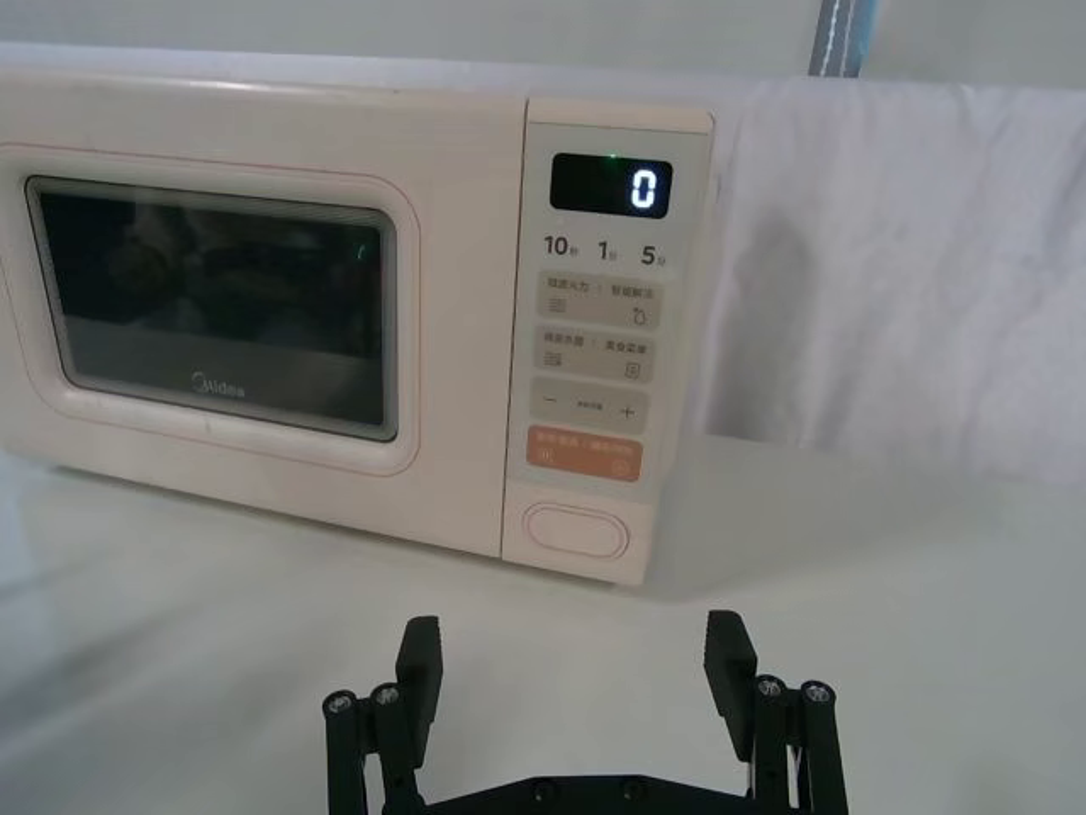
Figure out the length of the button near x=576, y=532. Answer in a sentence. It's about 2.3 inches long.
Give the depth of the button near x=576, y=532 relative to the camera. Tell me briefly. Depth: 14.1 inches.
